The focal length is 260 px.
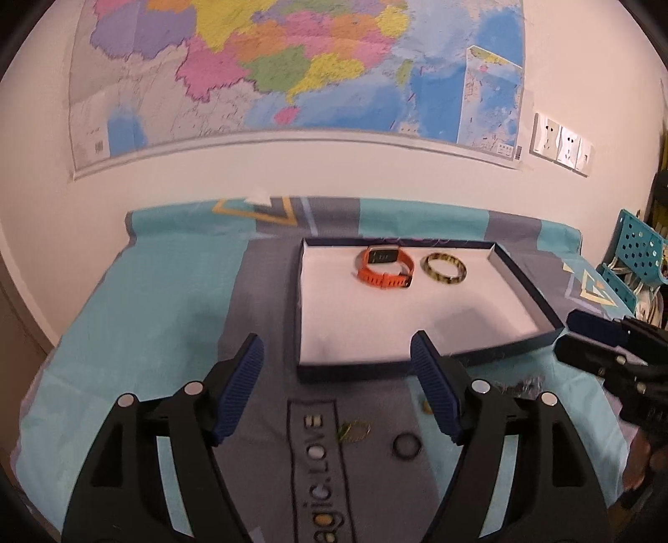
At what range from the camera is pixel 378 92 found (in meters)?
0.307

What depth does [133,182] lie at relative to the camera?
1.129 ft

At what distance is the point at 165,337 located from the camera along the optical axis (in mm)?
211

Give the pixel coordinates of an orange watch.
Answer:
[385, 267]

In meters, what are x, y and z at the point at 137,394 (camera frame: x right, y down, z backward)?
(-0.175, 0.110, -0.155)

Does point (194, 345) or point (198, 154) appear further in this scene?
point (198, 154)

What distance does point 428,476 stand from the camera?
5.09 inches

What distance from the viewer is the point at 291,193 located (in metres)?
0.394

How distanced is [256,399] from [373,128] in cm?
37.4

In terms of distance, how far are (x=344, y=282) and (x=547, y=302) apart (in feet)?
0.847

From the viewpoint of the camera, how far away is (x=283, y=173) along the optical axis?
14.76 inches

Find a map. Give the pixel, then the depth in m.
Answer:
(292, 62), 0.272 m

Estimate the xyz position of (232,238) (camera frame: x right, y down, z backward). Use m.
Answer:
(-0.163, -0.049, -0.379)

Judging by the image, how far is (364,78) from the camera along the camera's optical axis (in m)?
0.294

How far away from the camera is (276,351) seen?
21.6 centimetres

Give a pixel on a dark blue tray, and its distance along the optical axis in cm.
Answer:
[538,304], 24.8 cm

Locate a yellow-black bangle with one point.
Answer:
[444,268]

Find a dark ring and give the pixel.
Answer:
(406, 446)

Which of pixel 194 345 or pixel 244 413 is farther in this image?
pixel 194 345

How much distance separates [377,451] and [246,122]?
1.387 ft

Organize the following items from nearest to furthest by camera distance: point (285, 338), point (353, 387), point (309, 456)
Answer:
point (309, 456) → point (353, 387) → point (285, 338)

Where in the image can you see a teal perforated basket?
(634, 255)

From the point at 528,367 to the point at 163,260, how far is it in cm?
48.8
